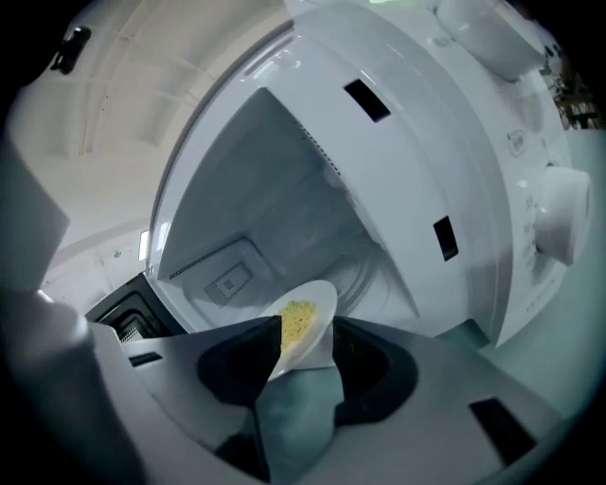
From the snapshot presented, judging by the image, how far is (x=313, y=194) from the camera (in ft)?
1.07

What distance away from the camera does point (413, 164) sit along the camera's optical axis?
1.95 inches

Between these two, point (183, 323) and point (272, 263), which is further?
point (272, 263)

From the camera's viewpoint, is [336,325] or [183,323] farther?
[183,323]

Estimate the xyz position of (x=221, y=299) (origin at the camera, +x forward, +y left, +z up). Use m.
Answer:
(0.271, 0.181, -0.121)

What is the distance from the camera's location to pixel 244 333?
6.2 centimetres

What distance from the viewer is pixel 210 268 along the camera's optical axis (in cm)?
27.6

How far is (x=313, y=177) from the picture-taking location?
31.0 centimetres

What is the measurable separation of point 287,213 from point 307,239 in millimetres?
85

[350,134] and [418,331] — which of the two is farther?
[418,331]

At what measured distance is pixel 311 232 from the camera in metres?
0.37

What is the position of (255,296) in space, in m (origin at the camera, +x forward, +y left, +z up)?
(0.336, 0.125, -0.132)

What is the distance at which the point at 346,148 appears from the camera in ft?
0.18

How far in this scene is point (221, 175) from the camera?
0.10 metres

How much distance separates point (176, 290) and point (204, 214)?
6.14 inches

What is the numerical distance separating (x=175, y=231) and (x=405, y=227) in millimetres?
191

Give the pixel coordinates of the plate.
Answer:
(317, 301)

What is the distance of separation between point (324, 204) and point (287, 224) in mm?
113
